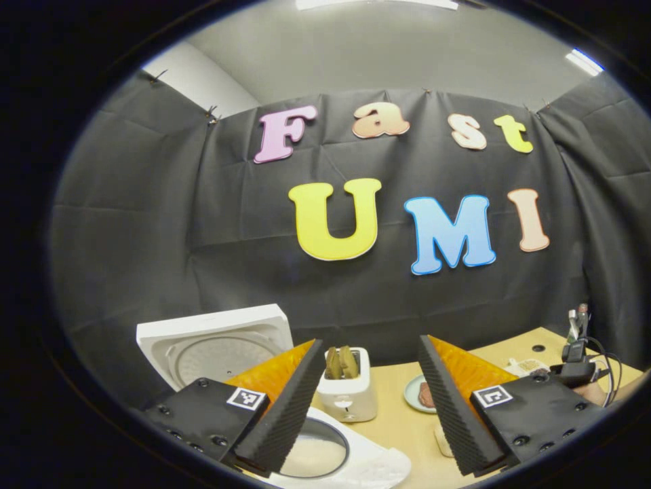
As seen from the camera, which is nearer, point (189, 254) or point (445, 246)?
point (445, 246)

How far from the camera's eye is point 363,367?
479 millimetres

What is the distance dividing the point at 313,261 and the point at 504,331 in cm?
92.3

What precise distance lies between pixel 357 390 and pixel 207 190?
106.6cm

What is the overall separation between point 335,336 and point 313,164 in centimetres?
79.8

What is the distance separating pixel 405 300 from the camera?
755 millimetres

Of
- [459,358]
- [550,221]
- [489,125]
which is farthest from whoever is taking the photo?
[489,125]

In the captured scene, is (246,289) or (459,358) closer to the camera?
(459,358)

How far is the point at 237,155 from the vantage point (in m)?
0.93

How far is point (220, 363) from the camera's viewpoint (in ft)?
0.91

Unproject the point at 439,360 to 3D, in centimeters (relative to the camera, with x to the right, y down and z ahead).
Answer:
(6.1, 7.6, 9.3)

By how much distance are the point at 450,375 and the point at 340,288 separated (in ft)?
2.41

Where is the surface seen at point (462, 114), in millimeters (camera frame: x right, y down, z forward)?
(616, -740, 716)

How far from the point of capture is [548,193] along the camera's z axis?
23.51 inches

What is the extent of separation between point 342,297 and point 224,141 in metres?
1.06

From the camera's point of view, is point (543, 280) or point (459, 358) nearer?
point (459, 358)

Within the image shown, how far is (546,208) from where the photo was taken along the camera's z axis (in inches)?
23.77

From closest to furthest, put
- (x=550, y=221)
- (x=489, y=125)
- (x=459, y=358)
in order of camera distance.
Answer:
(x=459, y=358), (x=550, y=221), (x=489, y=125)

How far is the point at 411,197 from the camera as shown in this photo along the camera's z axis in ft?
2.53

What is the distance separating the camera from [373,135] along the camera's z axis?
81.8cm

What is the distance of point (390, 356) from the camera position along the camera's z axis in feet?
2.45

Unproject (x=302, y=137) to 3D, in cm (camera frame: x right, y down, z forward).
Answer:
(-12.7, -55.2, 88.6)

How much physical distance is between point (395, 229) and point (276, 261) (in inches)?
18.91
